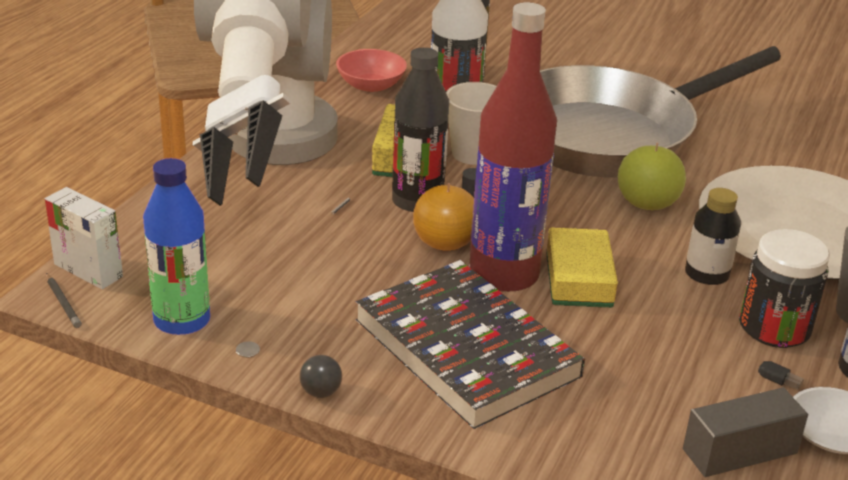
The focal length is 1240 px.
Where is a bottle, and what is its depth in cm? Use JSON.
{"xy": [714, 238], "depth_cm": 129.4}
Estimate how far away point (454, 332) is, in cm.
120.1
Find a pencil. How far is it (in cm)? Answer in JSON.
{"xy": [63, 301], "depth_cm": 124.1}
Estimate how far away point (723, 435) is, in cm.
105.9
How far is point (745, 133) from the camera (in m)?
1.614
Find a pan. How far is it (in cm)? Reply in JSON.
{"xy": [627, 111], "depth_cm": 164.2}
